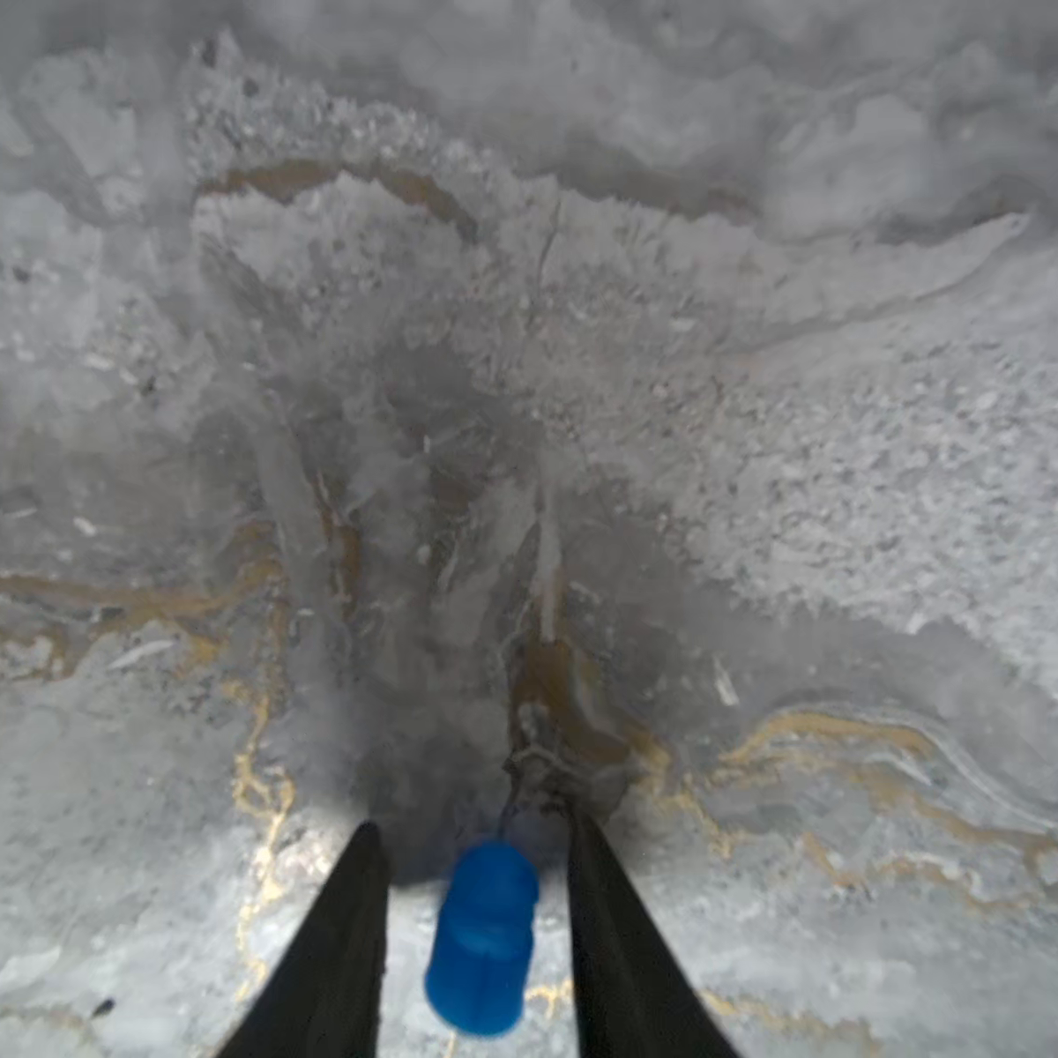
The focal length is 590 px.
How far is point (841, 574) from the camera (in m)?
0.092
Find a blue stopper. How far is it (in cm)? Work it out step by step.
Pixel: (480, 935)
Edges: (436, 925), (534, 942)
Apparent span = √((534 - 436)² + (942 - 925)²) = 99 px
Real span ≈ 1.4 cm
Distance = focal length × real span / apparent span = 590 × 1.4 / 99 = 8.3 cm
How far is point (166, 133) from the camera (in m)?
0.083
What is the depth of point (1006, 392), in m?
0.089
